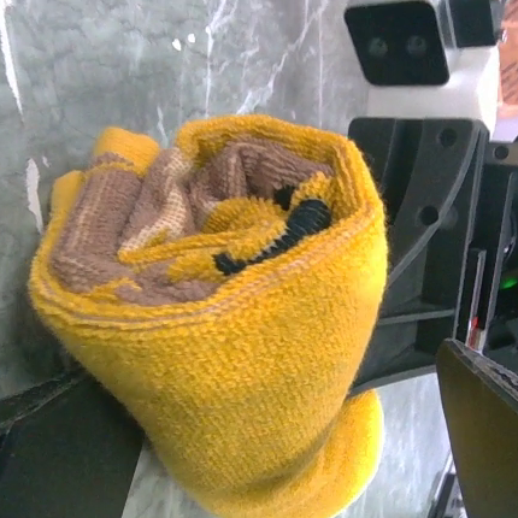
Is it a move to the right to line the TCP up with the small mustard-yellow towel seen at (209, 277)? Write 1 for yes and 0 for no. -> 0
